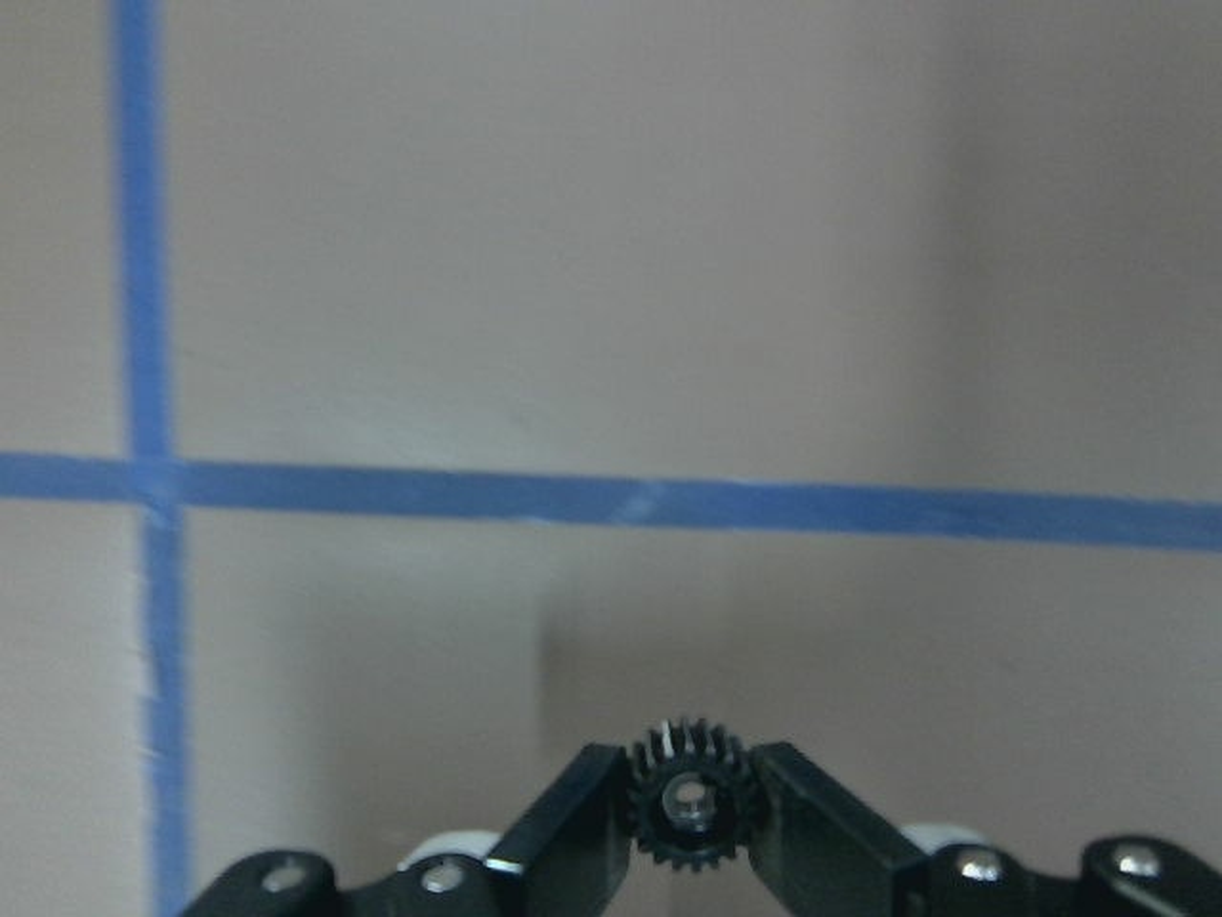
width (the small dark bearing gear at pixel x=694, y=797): 2.0 cm.
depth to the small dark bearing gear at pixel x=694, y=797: 14.3 cm.
